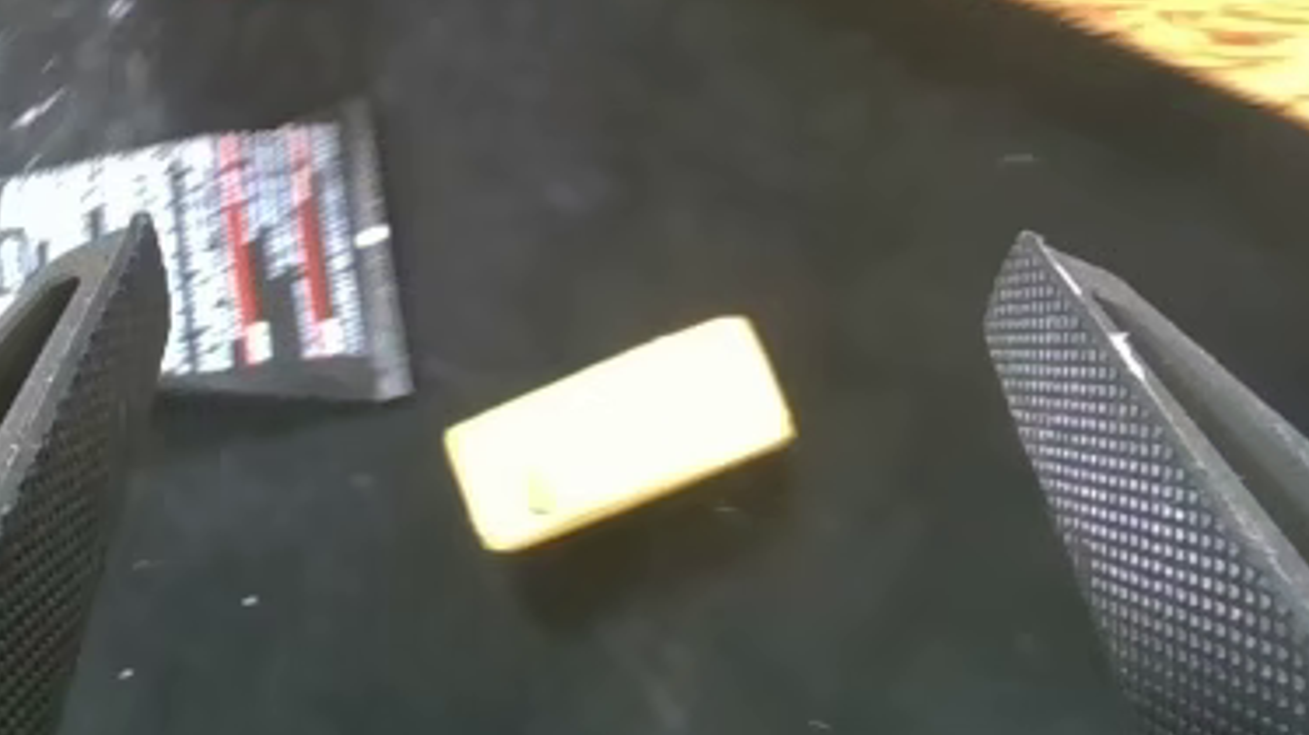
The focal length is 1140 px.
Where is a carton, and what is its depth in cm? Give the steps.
Position in the image: (617, 425)
Edges: (464, 497), (772, 371)
Span in pixels = sqrt((772 - 464)^2 + (497 - 371)^2) = 333 px
Actual span ≈ 6.6 cm
Depth = focal length * actual span / span in pixels = 1140 * 6.6 / 333 = 22.6 cm
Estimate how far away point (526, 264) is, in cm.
27.1
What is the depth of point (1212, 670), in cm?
8.8
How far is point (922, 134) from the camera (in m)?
0.263
